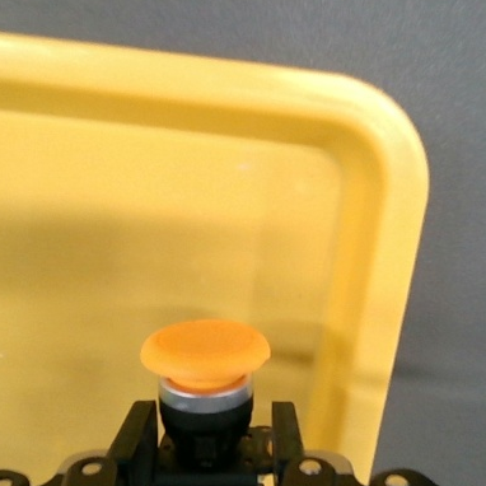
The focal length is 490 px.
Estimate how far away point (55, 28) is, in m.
0.182
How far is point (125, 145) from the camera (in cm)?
18.9
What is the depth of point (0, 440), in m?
0.222
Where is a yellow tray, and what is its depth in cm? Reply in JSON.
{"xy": [41, 202], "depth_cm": 19.5}
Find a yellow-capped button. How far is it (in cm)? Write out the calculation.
Position in the image: (204, 356)
Edge pixels: (144, 364), (269, 347)
Size in the image = sqrt((269 - 144)^2 + (364 - 347)^2) = 126 px
Physical size ≈ 3.6 cm
Depth = focal length * physical size / size in the image = 490 * 3.6 / 126 = 14.0 cm
